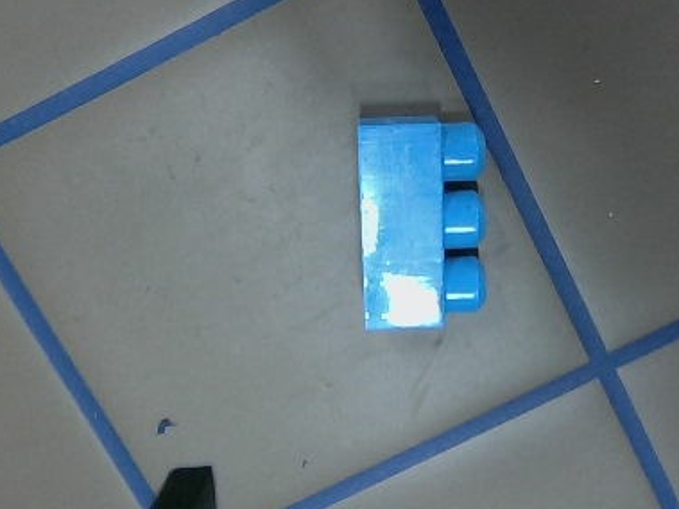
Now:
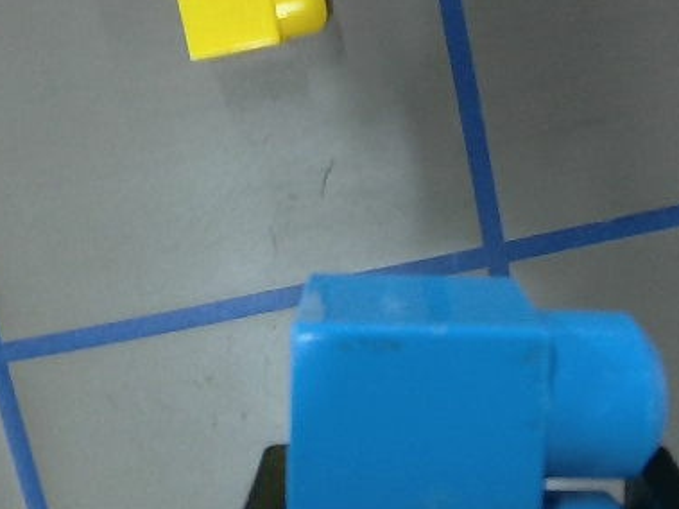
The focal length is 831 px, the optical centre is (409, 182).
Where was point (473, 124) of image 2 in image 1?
out of view
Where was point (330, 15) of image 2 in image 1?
out of view
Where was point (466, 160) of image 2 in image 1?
out of view
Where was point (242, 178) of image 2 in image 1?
out of view
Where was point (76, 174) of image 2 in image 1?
out of view
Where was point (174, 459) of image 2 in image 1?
[144, 225]
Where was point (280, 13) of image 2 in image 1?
out of view
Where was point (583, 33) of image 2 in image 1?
out of view
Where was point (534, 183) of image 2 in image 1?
out of view
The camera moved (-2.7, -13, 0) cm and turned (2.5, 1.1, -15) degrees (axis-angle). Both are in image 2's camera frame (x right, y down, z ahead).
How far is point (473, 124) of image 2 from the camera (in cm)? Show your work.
Same point in image 1: out of view, so can't triangulate
Estimated depth ≈ 37.5 cm
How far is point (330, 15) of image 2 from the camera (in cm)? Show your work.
Same point in image 1: out of view, so can't triangulate
Estimated depth ≈ 36.6 cm
